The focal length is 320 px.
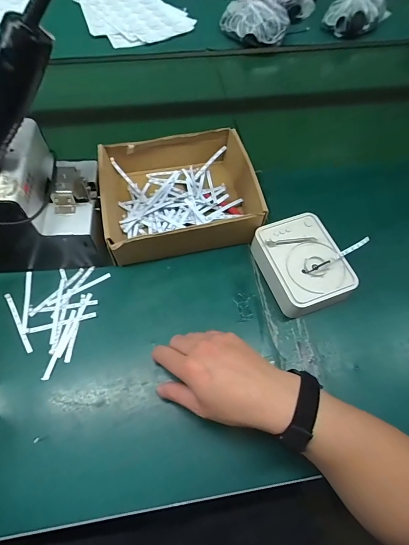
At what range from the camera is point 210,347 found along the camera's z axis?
321 mm

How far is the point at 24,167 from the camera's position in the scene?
34.6 cm

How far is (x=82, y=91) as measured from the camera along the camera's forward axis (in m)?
0.735

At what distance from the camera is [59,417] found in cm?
36.3

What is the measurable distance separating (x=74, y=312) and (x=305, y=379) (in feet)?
0.962

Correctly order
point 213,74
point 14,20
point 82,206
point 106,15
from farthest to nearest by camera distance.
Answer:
point 106,15 → point 213,74 → point 82,206 → point 14,20

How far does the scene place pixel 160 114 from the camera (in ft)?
2.376

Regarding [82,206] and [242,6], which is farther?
[242,6]

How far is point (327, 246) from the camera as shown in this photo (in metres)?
0.425

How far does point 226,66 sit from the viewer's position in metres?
0.733

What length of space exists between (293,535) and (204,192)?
49.0 centimetres

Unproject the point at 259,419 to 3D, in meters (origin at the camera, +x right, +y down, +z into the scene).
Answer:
(0.050, 0.135, 0.291)

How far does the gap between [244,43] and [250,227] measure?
1.831 ft

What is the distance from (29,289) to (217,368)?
0.939ft

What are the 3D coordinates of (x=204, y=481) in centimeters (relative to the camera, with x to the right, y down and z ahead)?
(0.0, 22.9, 34.8)

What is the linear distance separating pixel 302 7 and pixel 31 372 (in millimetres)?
1002

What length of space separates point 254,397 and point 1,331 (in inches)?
12.86

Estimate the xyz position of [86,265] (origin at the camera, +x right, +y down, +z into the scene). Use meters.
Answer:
(-0.165, -0.009, 0.446)

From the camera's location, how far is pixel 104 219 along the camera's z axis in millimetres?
398

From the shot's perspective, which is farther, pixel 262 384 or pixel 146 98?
pixel 146 98

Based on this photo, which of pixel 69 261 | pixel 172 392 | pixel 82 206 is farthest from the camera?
pixel 69 261

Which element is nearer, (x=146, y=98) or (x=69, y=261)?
(x=69, y=261)

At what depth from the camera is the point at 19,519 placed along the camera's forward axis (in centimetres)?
32.3
